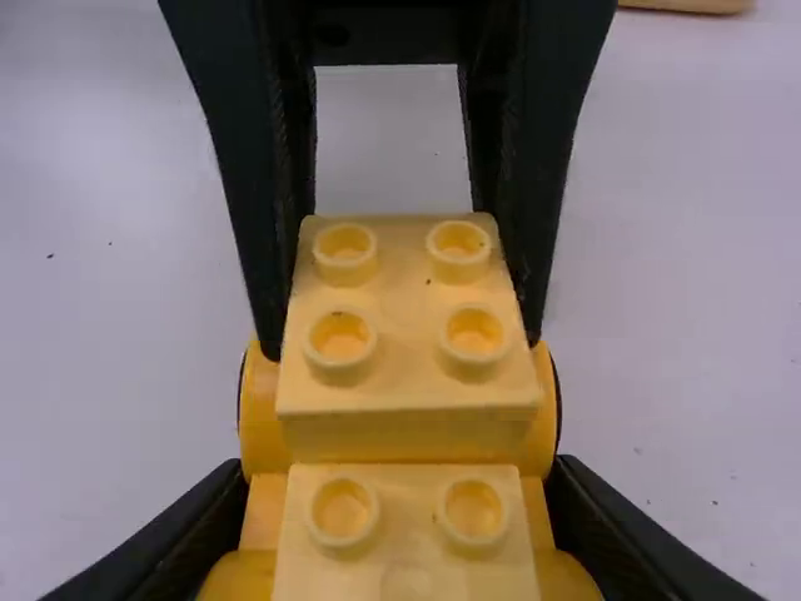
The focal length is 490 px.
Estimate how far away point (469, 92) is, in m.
0.108
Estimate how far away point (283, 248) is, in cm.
7.0
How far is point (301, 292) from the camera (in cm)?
7.3
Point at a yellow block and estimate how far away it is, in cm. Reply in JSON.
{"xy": [268, 487], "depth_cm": 8.4}
